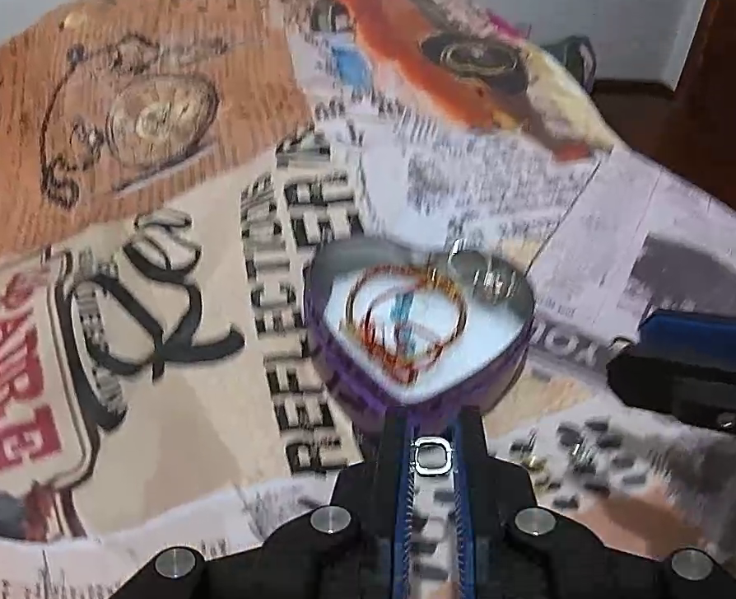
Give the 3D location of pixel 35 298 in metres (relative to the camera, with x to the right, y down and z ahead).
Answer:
(-0.190, 0.000, 0.243)

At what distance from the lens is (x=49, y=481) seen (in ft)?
0.60

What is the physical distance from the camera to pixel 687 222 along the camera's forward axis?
29.5cm

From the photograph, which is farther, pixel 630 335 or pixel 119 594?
pixel 630 335

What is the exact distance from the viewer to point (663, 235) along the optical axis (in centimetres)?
28.6

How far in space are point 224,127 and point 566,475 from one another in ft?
1.45

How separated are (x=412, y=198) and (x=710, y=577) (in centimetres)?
27.3

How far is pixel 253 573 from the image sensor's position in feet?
0.22

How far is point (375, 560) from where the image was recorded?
0.07 metres

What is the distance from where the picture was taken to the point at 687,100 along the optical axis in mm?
1768

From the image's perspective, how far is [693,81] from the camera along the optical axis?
1693mm

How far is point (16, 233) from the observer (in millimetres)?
416

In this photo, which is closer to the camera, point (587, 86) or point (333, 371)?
point (333, 371)

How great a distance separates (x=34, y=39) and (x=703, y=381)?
2.315 ft

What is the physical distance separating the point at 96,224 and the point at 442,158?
12.39 inches

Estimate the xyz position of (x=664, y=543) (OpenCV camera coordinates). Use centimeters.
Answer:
(10.5, 9.0, 14.5)
